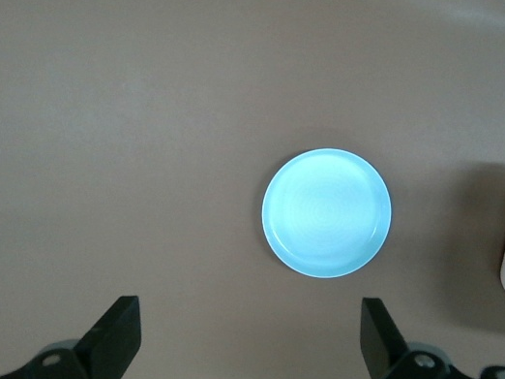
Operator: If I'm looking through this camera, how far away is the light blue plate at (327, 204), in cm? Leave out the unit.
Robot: 54.9
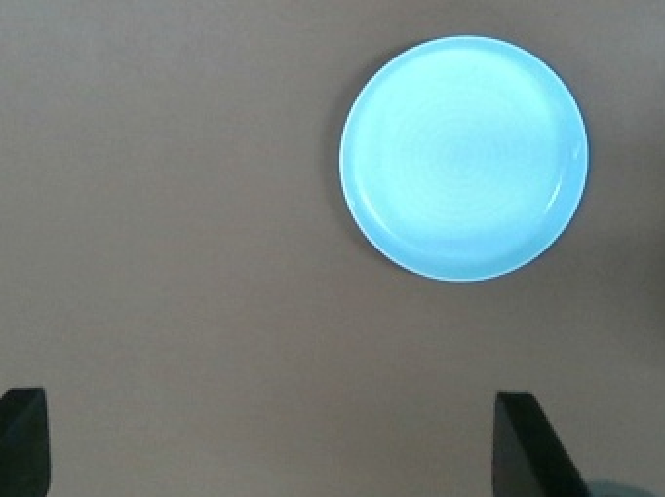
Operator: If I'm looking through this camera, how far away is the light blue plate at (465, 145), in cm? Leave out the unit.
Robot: 58.0
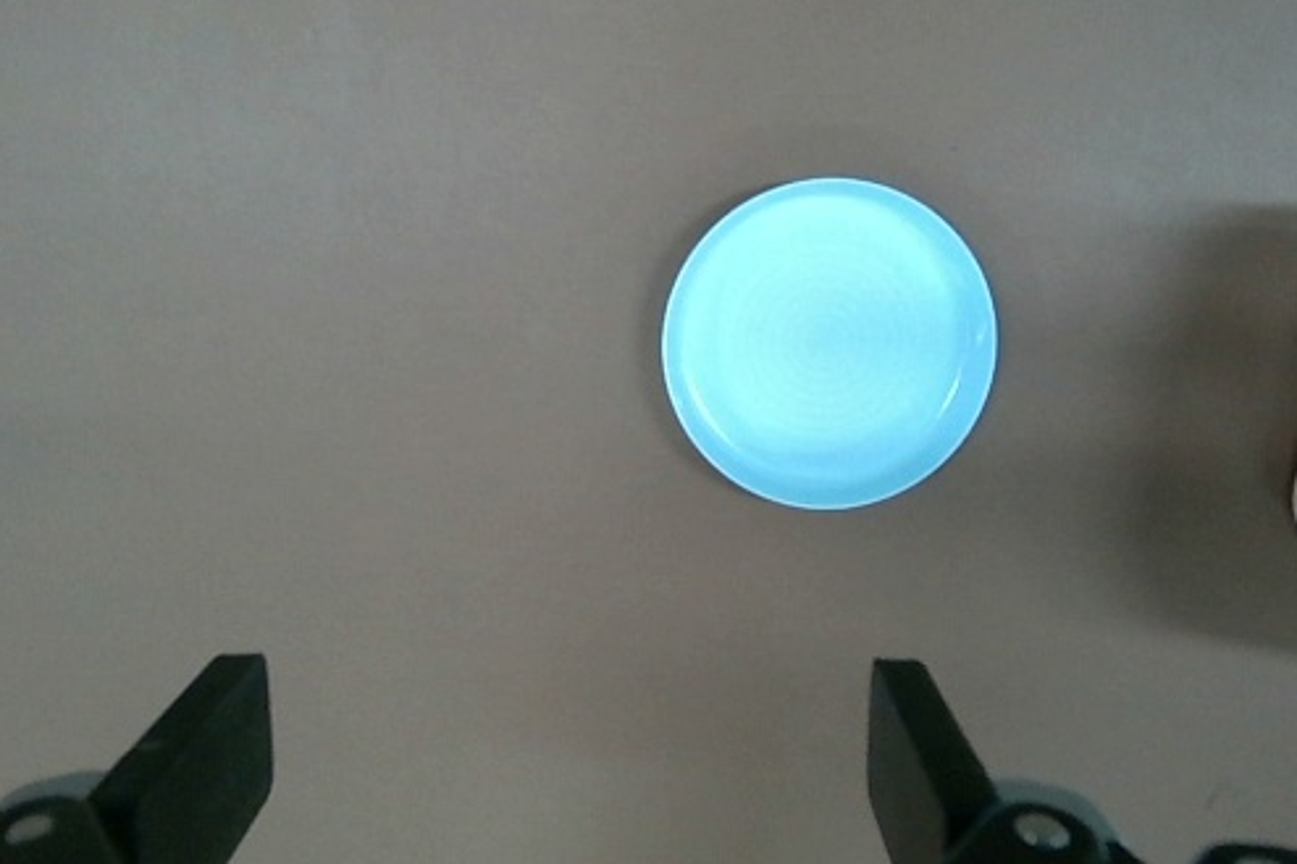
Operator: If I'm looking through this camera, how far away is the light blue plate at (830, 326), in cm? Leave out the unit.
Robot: 58.0
